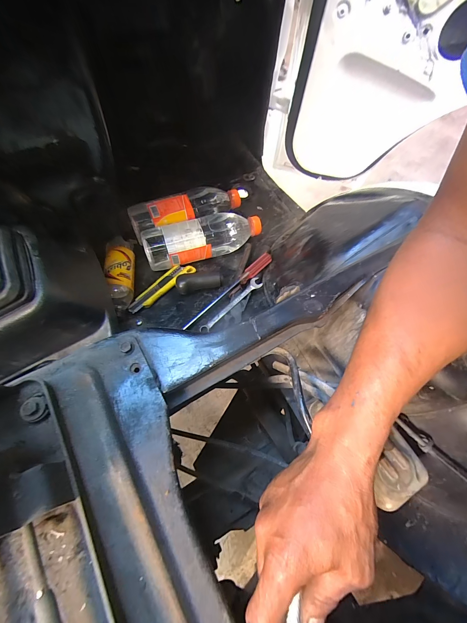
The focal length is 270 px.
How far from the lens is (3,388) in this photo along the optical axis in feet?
0.690

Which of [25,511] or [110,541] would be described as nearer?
[25,511]

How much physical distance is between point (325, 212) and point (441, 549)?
56.1 centimetres

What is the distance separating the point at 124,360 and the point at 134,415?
5.2cm

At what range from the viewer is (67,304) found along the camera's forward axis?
1.104 ft

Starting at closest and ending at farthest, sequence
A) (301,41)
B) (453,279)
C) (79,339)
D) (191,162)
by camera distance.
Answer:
1. (453,279)
2. (79,339)
3. (301,41)
4. (191,162)

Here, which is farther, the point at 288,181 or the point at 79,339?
the point at 288,181

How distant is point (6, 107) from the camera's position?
387 mm

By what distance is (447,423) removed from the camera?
0.321 m

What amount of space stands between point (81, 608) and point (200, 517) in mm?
346

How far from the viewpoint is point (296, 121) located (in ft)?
2.215

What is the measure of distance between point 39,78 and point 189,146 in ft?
1.313

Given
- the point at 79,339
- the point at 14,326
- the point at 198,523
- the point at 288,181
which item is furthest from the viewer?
the point at 288,181

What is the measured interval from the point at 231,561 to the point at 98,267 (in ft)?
3.038

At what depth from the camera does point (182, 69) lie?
23.29 inches

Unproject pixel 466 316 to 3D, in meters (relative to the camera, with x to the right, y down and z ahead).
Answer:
(0.199, 0.004, 0.231)

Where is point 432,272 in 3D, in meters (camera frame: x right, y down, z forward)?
(0.176, -0.035, 0.238)

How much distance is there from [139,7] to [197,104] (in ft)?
1.007

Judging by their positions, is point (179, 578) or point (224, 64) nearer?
point (179, 578)

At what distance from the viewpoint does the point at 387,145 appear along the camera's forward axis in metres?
0.671

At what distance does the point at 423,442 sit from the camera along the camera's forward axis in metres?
0.332

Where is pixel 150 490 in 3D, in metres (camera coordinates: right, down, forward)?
(-0.066, 0.142, 0.214)

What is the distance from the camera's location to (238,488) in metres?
0.490
